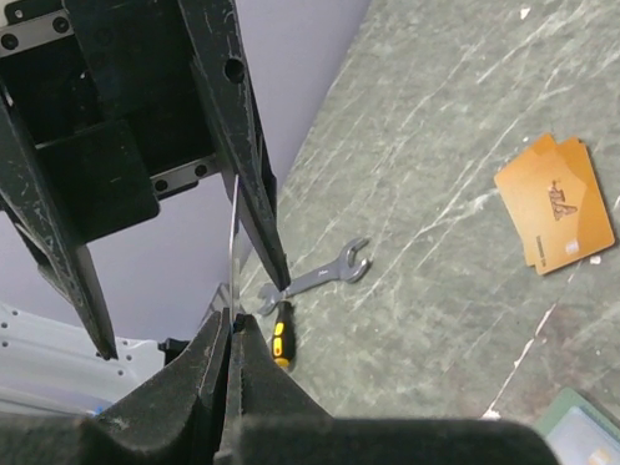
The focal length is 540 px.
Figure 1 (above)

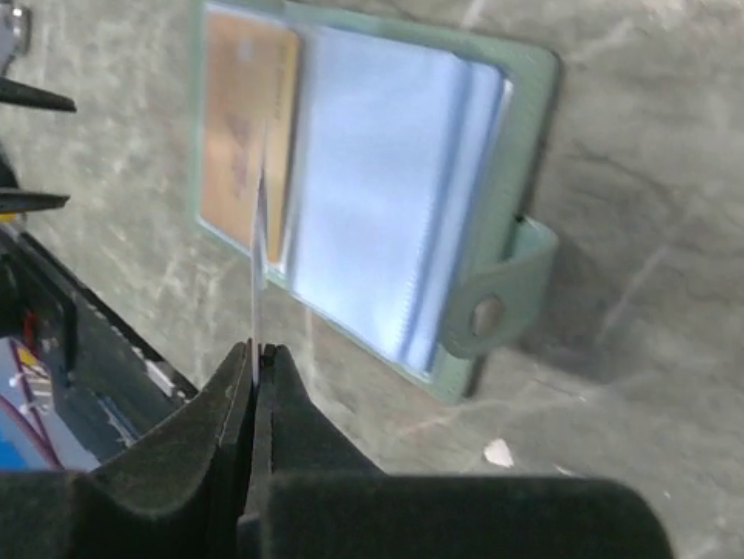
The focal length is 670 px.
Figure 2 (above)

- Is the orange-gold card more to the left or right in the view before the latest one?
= right
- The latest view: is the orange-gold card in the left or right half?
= left
